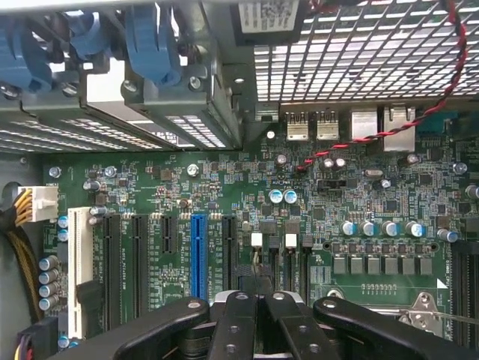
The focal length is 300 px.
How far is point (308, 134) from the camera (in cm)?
18.2
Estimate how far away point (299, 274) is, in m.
0.19
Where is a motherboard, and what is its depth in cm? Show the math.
Pixel: (360, 228)
Edges: (45, 232), (460, 230)
Size in pixels = sqrt((460 - 45)^2 + (232 - 230)^2) = 415 px
Physical size: about 27.9 cm
Distance from the camera = focal length * physical size / size in pixels = 300 * 27.9 / 415 = 20.2 cm
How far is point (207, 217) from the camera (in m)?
0.20
